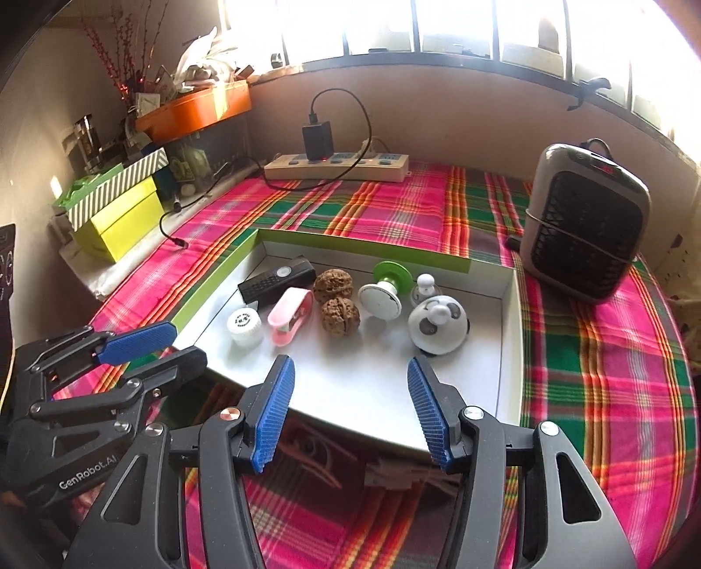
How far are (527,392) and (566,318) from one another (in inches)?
3.49

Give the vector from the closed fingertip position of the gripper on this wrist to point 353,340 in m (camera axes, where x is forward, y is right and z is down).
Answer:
(0.063, 0.003, -0.002)

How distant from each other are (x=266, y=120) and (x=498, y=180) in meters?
0.49

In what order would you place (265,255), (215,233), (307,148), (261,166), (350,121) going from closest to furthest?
(265,255), (215,233), (307,148), (350,121), (261,166)

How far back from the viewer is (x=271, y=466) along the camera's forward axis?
13.3 centimetres

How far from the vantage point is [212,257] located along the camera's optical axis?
11.41 inches

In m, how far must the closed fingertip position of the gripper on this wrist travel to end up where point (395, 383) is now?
0.05

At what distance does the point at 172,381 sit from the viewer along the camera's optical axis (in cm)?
10.6

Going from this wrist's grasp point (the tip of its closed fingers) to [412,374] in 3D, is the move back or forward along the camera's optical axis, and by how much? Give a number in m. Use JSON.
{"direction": "back", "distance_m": 0.020}

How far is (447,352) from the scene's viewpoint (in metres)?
0.17

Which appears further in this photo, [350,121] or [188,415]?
[350,121]

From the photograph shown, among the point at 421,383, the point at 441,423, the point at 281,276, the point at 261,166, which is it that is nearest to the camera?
the point at 441,423

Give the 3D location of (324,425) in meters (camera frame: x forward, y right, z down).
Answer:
(0.123, -0.012, 0.066)

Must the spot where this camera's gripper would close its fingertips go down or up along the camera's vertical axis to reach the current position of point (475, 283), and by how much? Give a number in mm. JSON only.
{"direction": "up", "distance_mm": 44}

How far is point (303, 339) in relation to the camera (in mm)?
196

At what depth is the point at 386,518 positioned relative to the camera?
10.7cm

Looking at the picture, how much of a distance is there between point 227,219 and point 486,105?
1.510ft

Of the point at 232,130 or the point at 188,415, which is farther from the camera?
the point at 232,130

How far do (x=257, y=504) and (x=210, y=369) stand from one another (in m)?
0.09

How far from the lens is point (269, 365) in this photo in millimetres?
182

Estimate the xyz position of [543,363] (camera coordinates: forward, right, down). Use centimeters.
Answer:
(15.7, 14.5, 5.3)

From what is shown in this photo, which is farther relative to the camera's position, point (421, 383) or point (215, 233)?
point (215, 233)

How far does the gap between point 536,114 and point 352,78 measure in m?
0.34

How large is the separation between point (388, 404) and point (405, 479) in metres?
0.05

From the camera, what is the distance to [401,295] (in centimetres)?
21.6

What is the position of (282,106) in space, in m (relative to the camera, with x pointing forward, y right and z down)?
(0.460, -0.141, -0.396)

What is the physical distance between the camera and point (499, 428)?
6.4 centimetres
